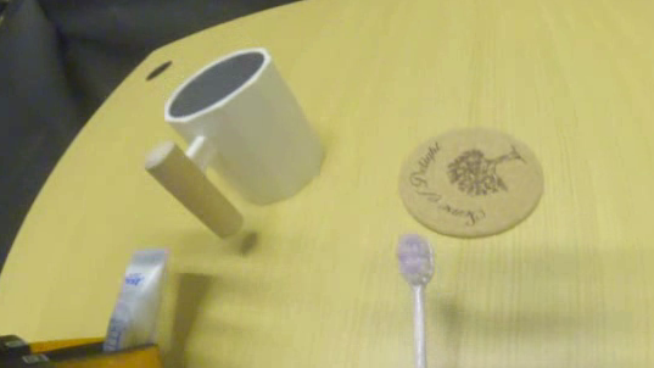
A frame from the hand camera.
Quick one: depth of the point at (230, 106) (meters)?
approx. 0.21 meters
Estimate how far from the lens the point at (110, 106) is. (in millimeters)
approx. 629 millimeters
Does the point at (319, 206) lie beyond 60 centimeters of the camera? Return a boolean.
false
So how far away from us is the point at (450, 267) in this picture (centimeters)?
approx. 20 centimeters
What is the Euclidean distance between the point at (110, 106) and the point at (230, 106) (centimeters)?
approx. 56 centimeters
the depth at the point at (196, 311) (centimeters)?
approx. 24 centimeters
